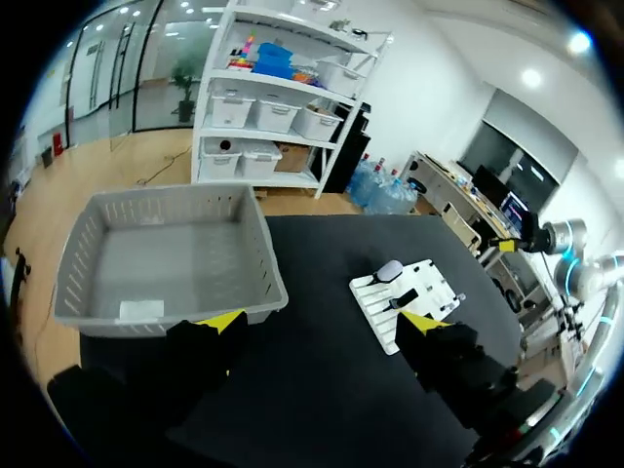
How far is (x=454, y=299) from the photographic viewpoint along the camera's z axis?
0.432 m

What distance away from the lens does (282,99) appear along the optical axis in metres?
1.337

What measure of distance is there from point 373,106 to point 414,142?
0.899 m

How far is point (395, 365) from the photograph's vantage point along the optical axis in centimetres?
27.6

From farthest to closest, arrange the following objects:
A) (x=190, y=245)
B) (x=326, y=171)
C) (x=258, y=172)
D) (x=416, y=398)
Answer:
(x=326, y=171)
(x=258, y=172)
(x=190, y=245)
(x=416, y=398)

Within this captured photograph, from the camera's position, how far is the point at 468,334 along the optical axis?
0.062 m

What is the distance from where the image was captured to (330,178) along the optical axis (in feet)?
6.545

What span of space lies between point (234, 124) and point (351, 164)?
1.178m

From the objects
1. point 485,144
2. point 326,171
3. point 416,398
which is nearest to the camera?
point 416,398

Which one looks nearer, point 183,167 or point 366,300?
point 366,300

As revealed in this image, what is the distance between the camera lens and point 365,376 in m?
0.249

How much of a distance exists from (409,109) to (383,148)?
2.012ft

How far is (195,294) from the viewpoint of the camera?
25.8 centimetres

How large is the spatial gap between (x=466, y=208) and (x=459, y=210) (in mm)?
122

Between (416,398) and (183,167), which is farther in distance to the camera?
(183,167)

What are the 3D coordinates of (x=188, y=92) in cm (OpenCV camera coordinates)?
(-186.5, -205.0, 186.8)

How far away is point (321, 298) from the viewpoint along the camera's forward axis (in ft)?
1.088

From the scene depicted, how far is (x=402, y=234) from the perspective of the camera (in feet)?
1.900

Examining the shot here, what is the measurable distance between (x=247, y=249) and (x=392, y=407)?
1.159 feet

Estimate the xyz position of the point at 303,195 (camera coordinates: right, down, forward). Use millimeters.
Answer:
(-171, -408, 1937)

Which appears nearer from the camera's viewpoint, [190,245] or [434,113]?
[190,245]

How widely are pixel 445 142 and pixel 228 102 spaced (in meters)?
2.987

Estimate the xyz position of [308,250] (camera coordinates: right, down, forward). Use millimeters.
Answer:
(-25, 24, 404)
